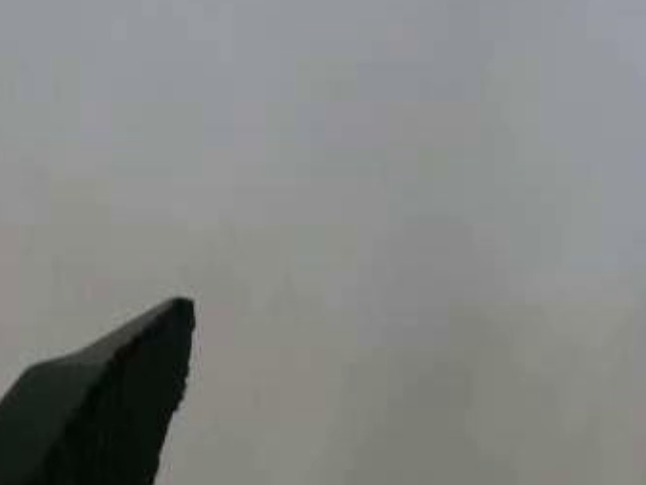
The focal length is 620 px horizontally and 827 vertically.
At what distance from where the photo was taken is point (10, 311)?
0.563m

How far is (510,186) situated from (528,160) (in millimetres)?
20

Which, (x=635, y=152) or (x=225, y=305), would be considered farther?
(x=225, y=305)

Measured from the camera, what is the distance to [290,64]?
0.495 meters

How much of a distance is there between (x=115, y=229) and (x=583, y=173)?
0.376 m

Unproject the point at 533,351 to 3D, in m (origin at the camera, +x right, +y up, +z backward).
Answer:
(0.168, -0.065, -0.475)

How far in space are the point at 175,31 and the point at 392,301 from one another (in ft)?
0.761

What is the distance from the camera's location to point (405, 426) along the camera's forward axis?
501mm

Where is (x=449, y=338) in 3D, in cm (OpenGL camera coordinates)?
(10.3, -5.8, -48.8)

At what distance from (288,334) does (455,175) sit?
165mm

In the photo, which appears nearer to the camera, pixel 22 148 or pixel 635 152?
pixel 635 152

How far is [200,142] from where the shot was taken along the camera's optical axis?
515 mm

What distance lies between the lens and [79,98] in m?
0.531

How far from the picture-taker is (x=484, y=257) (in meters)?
0.477

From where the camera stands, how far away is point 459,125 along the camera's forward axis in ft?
1.553

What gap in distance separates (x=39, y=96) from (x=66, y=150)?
0.124ft

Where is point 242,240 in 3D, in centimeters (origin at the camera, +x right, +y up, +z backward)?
(-6.3, 0.0, -51.5)

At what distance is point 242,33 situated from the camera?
1.642 feet

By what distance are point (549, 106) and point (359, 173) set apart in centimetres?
14.8

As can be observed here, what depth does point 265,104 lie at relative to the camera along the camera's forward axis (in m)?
0.502
